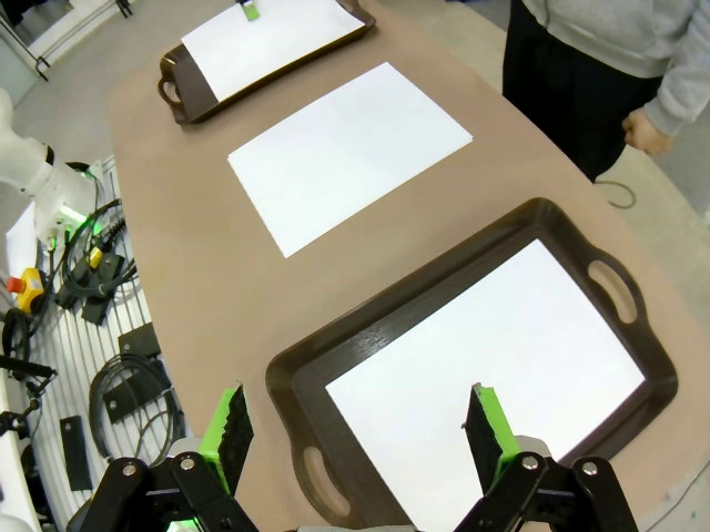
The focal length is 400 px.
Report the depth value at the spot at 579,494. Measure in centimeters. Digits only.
7.8
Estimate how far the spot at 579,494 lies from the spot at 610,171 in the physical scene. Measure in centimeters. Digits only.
170.3
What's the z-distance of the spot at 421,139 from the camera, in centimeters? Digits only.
52.6
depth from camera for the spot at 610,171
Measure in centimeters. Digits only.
137.8
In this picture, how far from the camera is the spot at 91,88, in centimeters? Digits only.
233.9
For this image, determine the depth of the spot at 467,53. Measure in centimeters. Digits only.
174.3
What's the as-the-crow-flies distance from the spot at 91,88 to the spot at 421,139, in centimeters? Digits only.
303.7
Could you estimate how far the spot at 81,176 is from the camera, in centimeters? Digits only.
74.8
